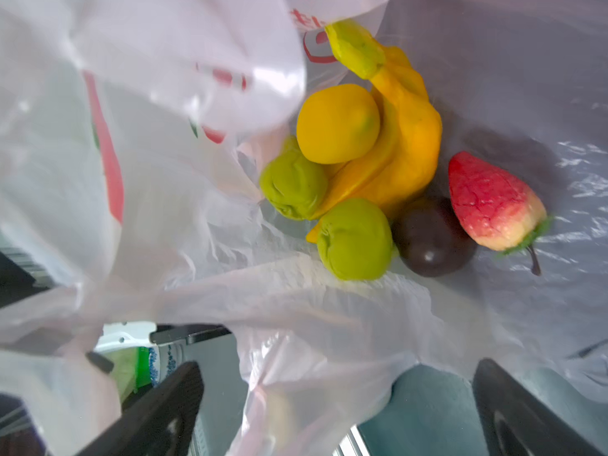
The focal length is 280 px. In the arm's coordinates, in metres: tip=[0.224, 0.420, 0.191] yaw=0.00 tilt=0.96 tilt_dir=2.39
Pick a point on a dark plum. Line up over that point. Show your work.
Dark plum: pixel (432, 237)
Spot straight below the gripper: (494, 309)
Error right in the image: about -0.023 m
Error up in the image: about 0.051 m
Image right, in the arm's axes = (cos(yaw), sin(yaw)) = (cos(0.00), sin(0.00)) = (1.000, 0.000)
Image up, in the arm's axes = (-sin(yaw), cos(yaw)) = (0.000, 1.000)
Move = error right * image right + error up * image up = -0.023 * (1.000, 0.000) + 0.051 * (0.000, 1.000) = (-0.023, 0.051) m
Target = tip + move = (0.224, 0.420) + (-0.023, 0.051) = (0.201, 0.471) m
Length of the move = sqrt((-0.023)^2 + 0.051^2) = 0.056 m
Lined up before moving (within 0.02 m)? 0.056 >= 0.02, so no
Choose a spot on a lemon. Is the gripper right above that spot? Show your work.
Lemon: pixel (337, 122)
Spot straight below the gripper: (494, 309)
Error right in the image: about -0.077 m
Error up in the image: about 0.137 m
Image right, in the arm's axes = (cos(yaw), sin(yaw)) = (cos(0.00), sin(0.00)) = (1.000, 0.000)
Image up, in the arm's axes = (-sin(yaw), cos(yaw)) = (0.000, 1.000)
Move = error right * image right + error up * image up = -0.077 * (1.000, 0.000) + 0.137 * (0.000, 1.000) = (-0.077, 0.137) m
Target = tip + move = (0.224, 0.420) + (-0.077, 0.137) = (0.147, 0.557) m
Length of the move = sqrt((-0.077)^2 + 0.137^2) = 0.157 m
Lined up (within 0.02 m)? 0.157 >= 0.02, so no
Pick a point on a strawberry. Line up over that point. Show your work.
Strawberry: pixel (490, 201)
Spot straight below the gripper: (494, 309)
Error right in the image: about 0.018 m
Error up in the image: about 0.070 m
Image right, in the arm's axes = (cos(yaw), sin(yaw)) = (cos(0.00), sin(0.00)) = (1.000, 0.000)
Image up, in the arm's axes = (-sin(yaw), cos(yaw)) = (0.000, 1.000)
Move = error right * image right + error up * image up = 0.018 * (1.000, 0.000) + 0.070 * (0.000, 1.000) = (0.018, 0.070) m
Target = tip + move = (0.224, 0.420) + (0.018, 0.070) = (0.242, 0.490) m
Length of the move = sqrt(0.018^2 + 0.070^2) = 0.072 m
Lined up before moving (within 0.02 m)? 0.072 >= 0.02, so no
